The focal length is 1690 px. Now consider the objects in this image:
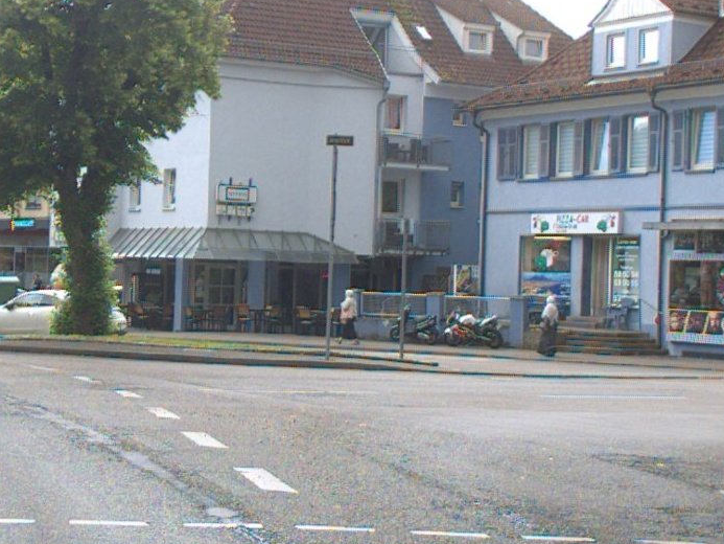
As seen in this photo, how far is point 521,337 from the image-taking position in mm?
49217

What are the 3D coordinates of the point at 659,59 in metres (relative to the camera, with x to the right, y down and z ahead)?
(8.52, -5.82, 49.56)

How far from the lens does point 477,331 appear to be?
49203 millimetres

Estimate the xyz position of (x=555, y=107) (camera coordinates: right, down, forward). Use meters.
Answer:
(5.90, -4.83, 52.68)

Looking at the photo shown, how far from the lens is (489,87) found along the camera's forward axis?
61.4 metres

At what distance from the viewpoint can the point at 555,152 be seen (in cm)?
5297

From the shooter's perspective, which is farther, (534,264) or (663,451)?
(534,264)

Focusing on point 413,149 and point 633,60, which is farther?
point 413,149

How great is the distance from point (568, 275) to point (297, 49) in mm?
12603

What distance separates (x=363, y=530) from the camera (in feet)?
33.9

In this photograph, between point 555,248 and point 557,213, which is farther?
point 555,248

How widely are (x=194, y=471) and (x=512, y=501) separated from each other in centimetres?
253

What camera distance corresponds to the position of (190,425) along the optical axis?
1718 centimetres

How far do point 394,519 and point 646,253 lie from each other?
129 ft

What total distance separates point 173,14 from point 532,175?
22.6 m

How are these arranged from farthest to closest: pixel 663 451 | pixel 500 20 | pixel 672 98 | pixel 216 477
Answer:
1. pixel 500 20
2. pixel 672 98
3. pixel 663 451
4. pixel 216 477

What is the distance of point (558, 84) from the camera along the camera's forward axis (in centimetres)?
5308

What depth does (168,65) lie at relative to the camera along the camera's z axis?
3858cm

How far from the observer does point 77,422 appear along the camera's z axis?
17200mm

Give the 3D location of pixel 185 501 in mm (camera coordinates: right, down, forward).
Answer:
(-1177, 1460, 11229)

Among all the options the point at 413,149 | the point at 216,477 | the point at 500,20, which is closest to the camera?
the point at 216,477

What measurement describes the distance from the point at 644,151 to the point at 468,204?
522 inches

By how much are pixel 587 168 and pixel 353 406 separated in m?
31.2
